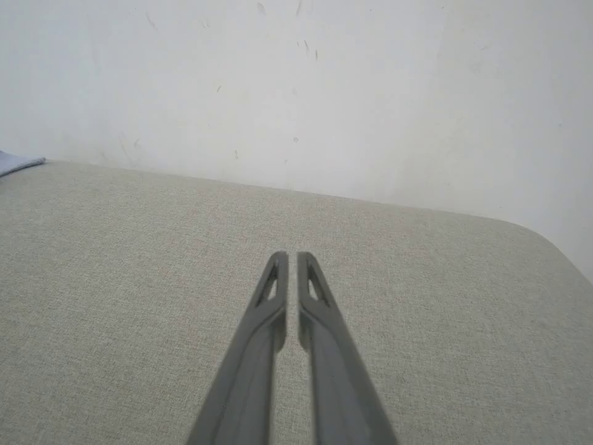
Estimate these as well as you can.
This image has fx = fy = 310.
Tell me the distance from the viewpoint to point [138, 300]. [m]
0.275
Check which of point [94, 240] and point [572, 241] is farther from the camera.
point [572, 241]
Distance from camera to point [490, 180] minus distance to point [187, 347]: what is it? [m]
0.351
closer one? point [364, 271] / point [54, 55]
point [364, 271]
